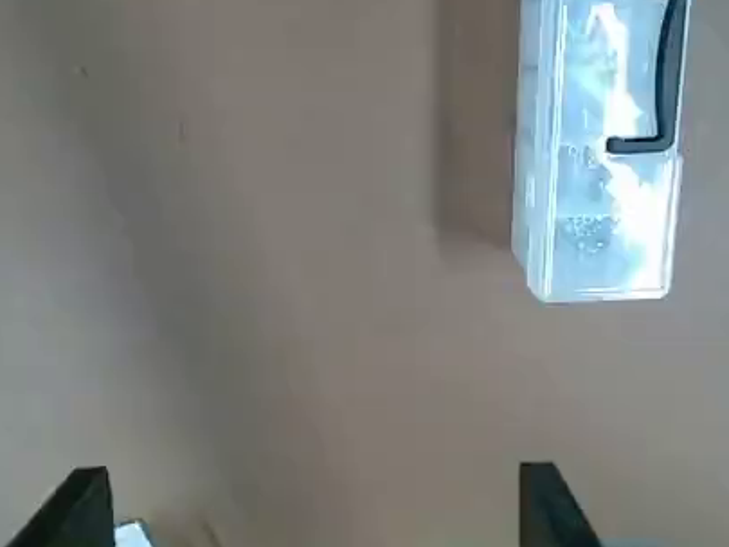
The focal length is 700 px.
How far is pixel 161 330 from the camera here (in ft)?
2.20

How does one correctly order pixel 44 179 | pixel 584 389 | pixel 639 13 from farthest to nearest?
1. pixel 584 389
2. pixel 44 179
3. pixel 639 13

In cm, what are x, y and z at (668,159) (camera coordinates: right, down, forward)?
(22.8, -8.6, 51.9)

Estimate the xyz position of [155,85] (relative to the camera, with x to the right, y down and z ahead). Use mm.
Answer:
(-184, -166, 602)

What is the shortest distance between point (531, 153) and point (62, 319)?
1.508 ft

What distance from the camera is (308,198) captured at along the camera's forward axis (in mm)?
634

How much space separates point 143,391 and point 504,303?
362 millimetres

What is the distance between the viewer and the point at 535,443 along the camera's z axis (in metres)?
0.71

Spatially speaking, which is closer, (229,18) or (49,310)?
(229,18)

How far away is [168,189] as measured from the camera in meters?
0.63

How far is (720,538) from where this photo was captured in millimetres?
747

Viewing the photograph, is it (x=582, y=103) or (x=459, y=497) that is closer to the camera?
(x=582, y=103)

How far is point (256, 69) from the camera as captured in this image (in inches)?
23.59

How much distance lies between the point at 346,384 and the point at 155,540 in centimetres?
26.7

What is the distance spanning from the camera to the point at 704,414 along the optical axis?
705mm

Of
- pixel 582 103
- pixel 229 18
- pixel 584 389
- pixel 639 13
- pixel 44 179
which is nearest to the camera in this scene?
pixel 639 13

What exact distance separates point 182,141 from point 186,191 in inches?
1.81

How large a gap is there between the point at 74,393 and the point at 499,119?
0.48 meters

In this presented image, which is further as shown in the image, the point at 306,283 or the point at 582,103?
the point at 306,283

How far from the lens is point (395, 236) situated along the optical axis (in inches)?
25.43

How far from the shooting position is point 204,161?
0.62m

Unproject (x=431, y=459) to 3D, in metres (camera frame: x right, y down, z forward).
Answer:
(0.067, 0.187, 0.716)

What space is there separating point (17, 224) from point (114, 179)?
103mm
